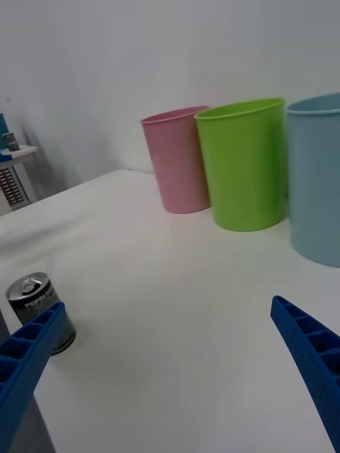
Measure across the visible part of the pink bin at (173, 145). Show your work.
Physical span ~ 26.8 cm
Edge pixels: (173, 110), (196, 211)
Span in the image = sqrt((196 - 173)**2 + (211 - 110)**2) = 104 px
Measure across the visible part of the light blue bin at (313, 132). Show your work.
Physical span ~ 25.4 cm
Edge pixels: (313, 98), (313, 260)
Span in the image = 260 - 98 = 162 px
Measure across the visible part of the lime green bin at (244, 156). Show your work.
Physical span ~ 26.4 cm
Edge pixels: (238, 103), (262, 228)
Span in the image = sqrt((262 - 238)**2 + (228 - 103)**2) = 127 px
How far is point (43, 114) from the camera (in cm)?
166.4
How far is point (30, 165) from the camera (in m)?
2.508
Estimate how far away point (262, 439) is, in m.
0.239
